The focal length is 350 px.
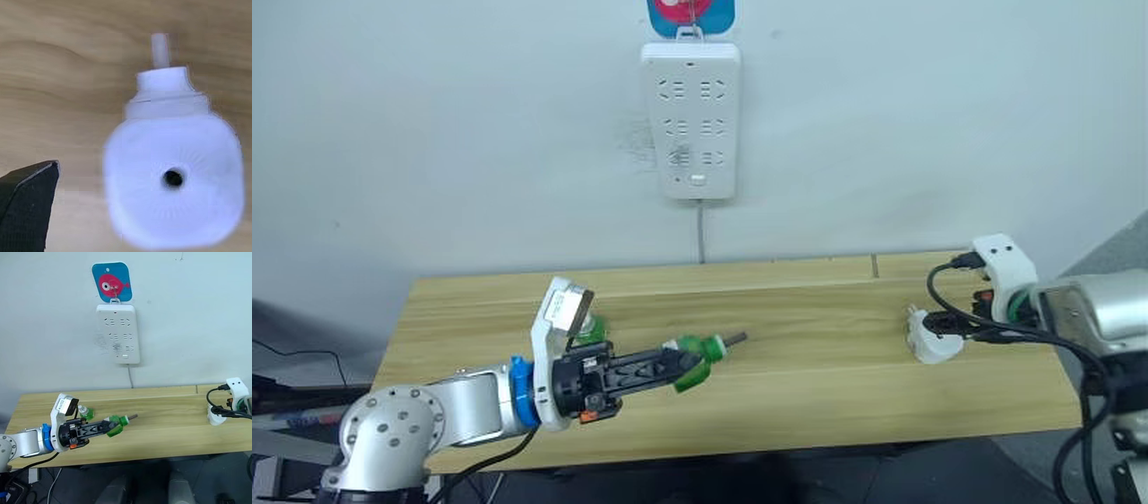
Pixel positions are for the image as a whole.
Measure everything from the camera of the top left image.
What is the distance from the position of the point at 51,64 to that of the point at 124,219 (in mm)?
83

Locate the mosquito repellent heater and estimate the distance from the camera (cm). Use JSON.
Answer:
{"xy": [173, 178], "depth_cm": 11.8}

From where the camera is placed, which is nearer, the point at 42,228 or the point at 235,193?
the point at 42,228

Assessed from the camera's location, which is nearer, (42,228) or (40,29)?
(42,228)

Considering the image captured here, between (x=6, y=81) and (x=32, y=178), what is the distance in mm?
95

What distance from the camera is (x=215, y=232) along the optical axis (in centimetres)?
11.2

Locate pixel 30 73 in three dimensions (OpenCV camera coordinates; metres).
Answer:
(-0.044, -0.024, 0.166)

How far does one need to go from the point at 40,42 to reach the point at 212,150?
0.10m

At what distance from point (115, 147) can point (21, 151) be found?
0.07 metres

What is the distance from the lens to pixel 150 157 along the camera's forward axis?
11.6 cm

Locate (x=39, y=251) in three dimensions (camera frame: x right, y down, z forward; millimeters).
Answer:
(-21, 31, 86)

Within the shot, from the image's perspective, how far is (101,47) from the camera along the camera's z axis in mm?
162

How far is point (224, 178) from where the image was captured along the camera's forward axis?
11.4 centimetres

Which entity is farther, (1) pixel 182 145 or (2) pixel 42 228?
(1) pixel 182 145

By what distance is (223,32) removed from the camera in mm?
156

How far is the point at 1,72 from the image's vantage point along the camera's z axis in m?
0.17

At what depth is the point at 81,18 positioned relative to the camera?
16.2cm

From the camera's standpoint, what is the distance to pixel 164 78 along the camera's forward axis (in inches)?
4.92
